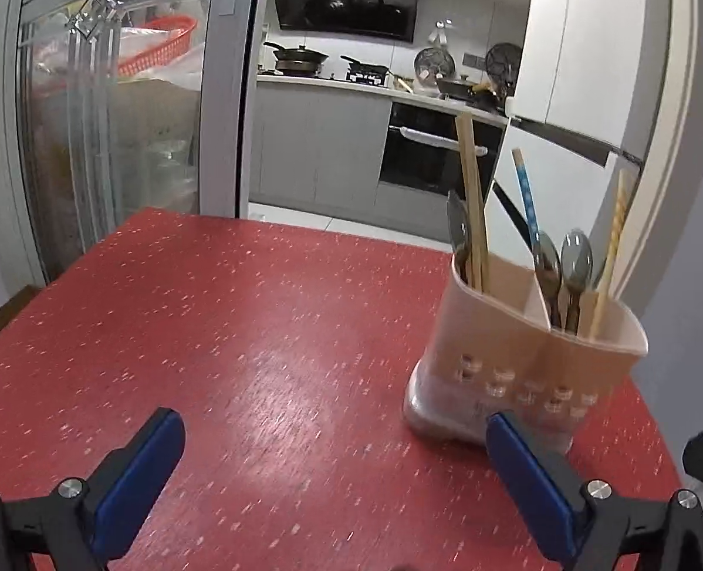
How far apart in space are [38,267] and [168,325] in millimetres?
801

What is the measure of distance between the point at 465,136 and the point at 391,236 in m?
1.70

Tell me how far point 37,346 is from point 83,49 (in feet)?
1.93

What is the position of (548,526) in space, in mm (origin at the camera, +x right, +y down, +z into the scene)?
(47, 55, 61)

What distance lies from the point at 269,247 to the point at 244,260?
0.05m

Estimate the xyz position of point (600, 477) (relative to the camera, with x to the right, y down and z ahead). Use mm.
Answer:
(217, 159, 223)

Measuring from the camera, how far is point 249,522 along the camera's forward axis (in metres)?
0.18

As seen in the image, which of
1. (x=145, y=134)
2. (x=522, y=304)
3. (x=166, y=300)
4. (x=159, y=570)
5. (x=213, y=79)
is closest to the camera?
(x=159, y=570)

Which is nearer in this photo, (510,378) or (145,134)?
(510,378)

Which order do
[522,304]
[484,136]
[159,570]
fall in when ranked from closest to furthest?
1. [159,570]
2. [522,304]
3. [484,136]

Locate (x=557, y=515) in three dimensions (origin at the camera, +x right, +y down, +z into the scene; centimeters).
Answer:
(4.7, 5.0, 5.9)

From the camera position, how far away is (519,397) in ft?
0.70

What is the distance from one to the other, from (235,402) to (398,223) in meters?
1.81

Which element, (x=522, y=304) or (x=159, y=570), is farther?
(x=522, y=304)

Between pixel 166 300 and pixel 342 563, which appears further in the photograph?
pixel 166 300

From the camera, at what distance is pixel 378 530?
18.7 centimetres

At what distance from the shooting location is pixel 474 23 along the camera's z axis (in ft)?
5.65

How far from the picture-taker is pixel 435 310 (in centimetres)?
40.7

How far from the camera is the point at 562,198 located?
0.69 meters

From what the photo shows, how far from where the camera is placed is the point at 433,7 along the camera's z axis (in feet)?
5.62

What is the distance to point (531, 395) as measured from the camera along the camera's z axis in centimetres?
20.8

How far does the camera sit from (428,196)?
187.1 cm

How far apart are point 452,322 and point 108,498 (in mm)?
197
